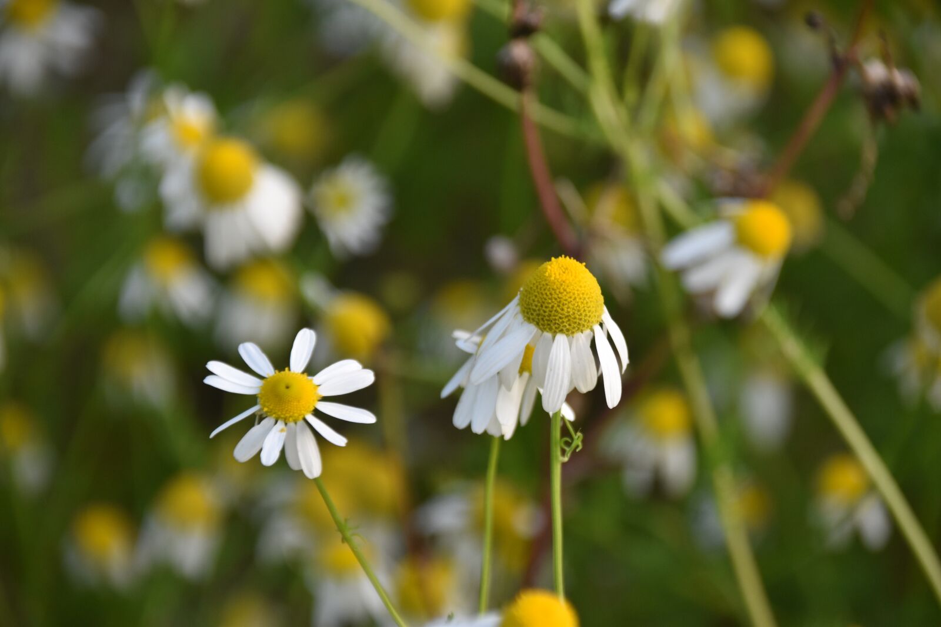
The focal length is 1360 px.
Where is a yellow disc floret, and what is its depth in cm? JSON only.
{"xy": [562, 298], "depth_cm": 12.4}
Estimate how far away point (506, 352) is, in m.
0.124
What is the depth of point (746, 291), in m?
0.180
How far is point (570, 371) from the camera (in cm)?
12.3
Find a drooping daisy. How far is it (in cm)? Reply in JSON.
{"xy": [291, 402], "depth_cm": 12.4}
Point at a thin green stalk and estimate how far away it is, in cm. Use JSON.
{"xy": [556, 501], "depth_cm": 11.9}
